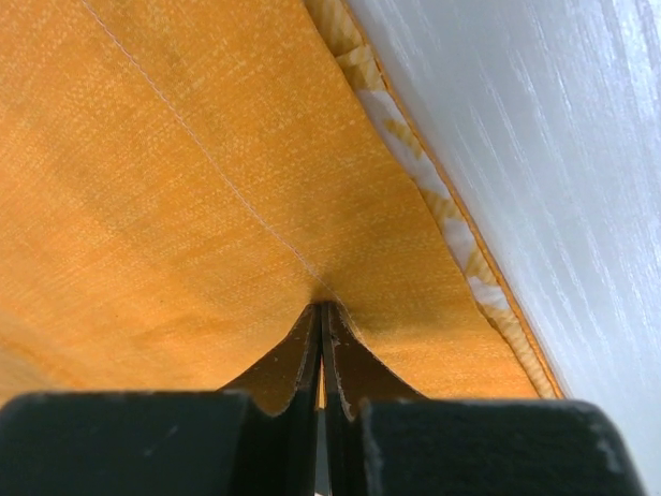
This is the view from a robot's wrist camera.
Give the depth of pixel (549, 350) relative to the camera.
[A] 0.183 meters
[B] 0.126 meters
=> B
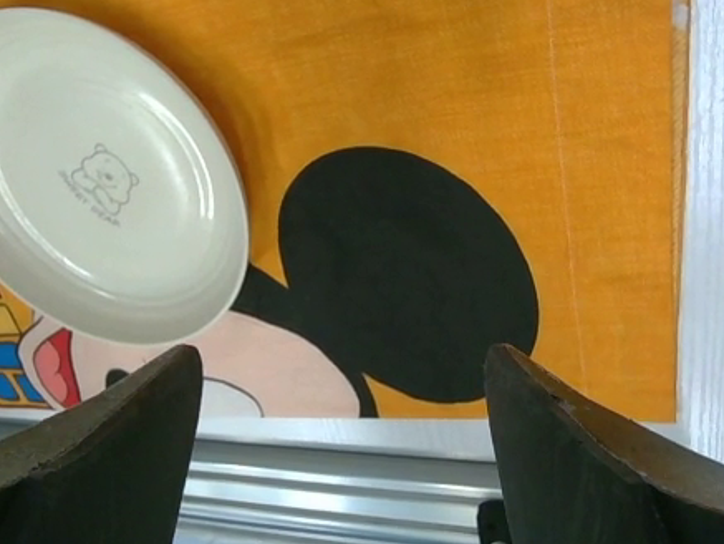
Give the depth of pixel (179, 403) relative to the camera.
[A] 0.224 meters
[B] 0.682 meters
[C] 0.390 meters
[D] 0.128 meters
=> D
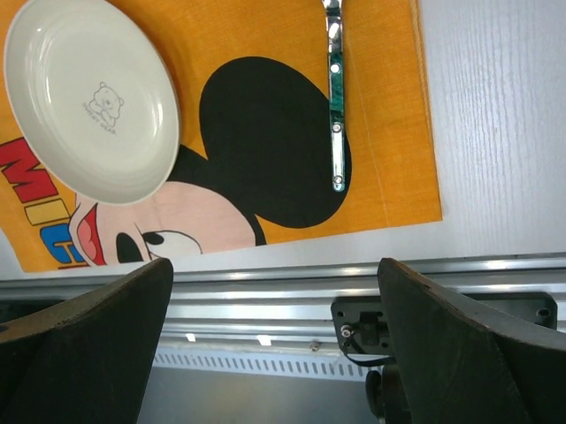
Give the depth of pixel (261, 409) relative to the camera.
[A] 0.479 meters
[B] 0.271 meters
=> A
